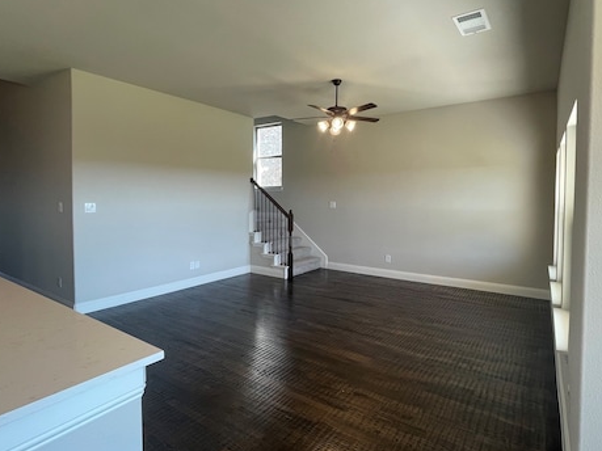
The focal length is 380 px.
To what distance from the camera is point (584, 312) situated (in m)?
1.54

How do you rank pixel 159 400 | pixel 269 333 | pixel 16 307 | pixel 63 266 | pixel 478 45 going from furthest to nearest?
pixel 63 266, pixel 269 333, pixel 478 45, pixel 159 400, pixel 16 307

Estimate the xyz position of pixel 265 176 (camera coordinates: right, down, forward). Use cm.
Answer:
(-73, -105, 796)

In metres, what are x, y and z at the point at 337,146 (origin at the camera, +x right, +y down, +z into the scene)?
(0.67, -1.43, 6.66)

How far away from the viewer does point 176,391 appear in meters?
2.73

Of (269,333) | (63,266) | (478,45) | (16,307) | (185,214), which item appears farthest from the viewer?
(185,214)

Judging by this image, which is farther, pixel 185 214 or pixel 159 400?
pixel 185 214

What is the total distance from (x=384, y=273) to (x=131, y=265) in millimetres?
3837

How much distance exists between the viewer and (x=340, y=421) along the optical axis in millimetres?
2352

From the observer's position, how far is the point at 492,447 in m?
2.08

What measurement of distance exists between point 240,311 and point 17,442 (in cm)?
373

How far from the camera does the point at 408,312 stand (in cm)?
443

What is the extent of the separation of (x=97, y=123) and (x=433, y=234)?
478 cm

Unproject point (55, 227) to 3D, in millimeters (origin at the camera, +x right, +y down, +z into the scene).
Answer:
(-2904, 17, 4595)

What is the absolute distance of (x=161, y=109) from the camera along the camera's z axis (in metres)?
5.09

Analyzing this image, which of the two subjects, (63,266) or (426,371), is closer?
(426,371)

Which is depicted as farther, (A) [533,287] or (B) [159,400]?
(A) [533,287]

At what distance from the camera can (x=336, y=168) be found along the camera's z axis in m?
6.72

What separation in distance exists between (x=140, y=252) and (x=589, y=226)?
4.80 m

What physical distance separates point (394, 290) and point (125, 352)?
480 cm

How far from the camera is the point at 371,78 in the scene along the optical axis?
4159mm

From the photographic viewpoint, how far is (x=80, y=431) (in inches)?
37.5

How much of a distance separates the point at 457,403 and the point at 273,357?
149cm
